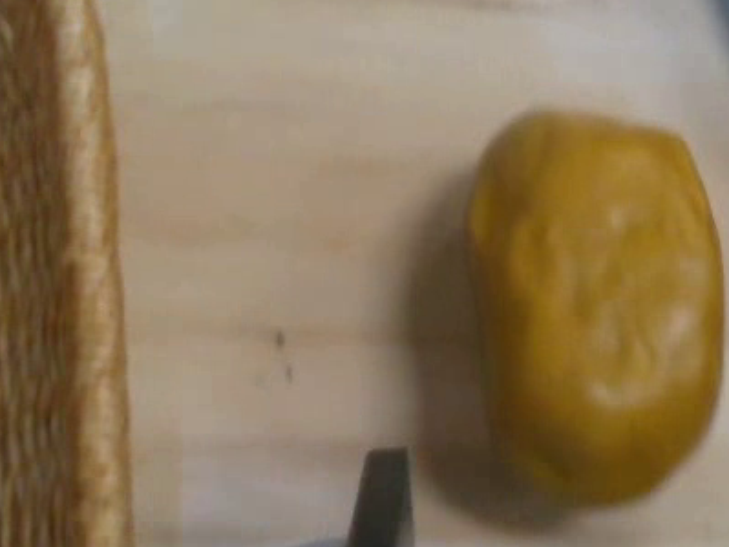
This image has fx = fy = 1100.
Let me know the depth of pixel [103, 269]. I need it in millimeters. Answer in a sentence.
Pixel [103, 269] has a depth from the camera of 203 millimeters.

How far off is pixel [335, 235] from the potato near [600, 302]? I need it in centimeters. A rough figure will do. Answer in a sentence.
The straight-line distance between the potato near [600, 302] and pixel [335, 235] is 8 centimeters.

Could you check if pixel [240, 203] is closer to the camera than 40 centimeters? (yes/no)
Yes.

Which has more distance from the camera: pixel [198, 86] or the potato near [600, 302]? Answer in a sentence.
Comparing the potato near [600, 302] with pixel [198, 86], the object at greater depth is pixel [198, 86].

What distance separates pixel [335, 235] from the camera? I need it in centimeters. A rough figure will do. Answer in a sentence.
The camera is separated from pixel [335, 235] by 28 centimeters.

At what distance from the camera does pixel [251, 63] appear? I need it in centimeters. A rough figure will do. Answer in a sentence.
Measured from the camera, pixel [251, 63] is 30 centimeters away.

